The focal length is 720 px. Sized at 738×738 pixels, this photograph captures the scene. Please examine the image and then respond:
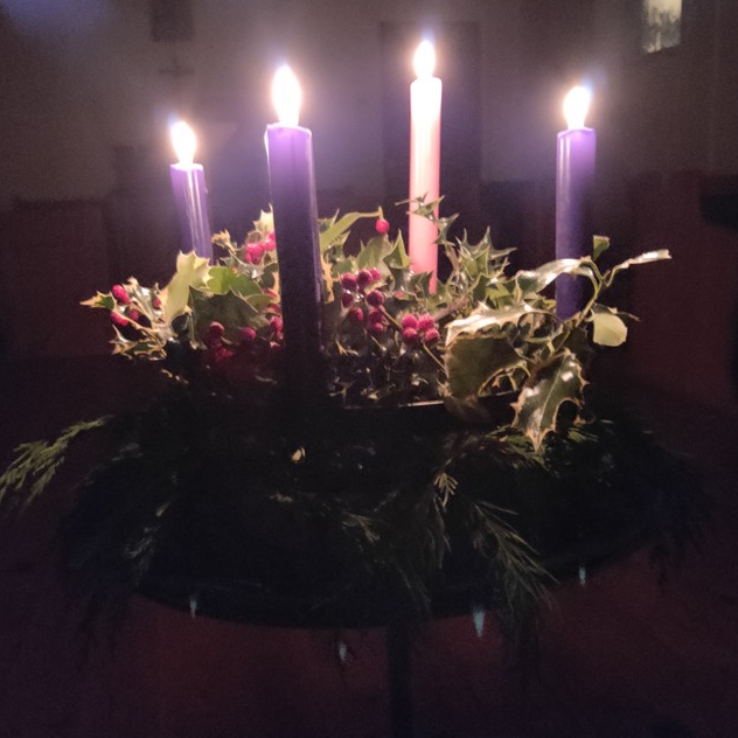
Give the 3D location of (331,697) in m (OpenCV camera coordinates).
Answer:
(-0.06, 0.49, 1.07)

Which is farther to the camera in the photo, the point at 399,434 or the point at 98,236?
the point at 98,236

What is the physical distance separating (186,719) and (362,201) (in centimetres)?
312

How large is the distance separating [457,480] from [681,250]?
208 centimetres

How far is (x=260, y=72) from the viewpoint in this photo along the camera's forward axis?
4447 millimetres

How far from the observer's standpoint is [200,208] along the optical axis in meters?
0.65

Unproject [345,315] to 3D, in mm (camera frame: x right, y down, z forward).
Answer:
(-16, -36, 481)

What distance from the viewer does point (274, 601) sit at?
1.35ft

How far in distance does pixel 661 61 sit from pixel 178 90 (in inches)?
112

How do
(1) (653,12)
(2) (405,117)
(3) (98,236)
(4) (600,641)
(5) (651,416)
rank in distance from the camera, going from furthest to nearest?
1. (2) (405,117)
2. (1) (653,12)
3. (3) (98,236)
4. (4) (600,641)
5. (5) (651,416)

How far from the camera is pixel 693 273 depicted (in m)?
2.23

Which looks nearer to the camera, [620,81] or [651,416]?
[651,416]

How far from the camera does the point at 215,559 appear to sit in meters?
0.43

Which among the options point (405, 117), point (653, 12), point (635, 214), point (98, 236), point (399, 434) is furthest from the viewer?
point (405, 117)

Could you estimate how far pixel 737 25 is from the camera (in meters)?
3.36

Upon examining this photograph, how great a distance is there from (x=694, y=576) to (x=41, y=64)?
4530 mm

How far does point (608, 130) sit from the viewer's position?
4.34m

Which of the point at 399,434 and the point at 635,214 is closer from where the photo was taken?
the point at 399,434

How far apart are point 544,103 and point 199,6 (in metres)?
2.26

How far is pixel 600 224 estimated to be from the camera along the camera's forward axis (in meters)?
3.11

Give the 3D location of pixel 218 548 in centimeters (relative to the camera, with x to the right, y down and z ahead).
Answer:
(-9, 11, 43)

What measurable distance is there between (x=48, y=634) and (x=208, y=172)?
11.8 feet

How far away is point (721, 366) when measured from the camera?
220 cm
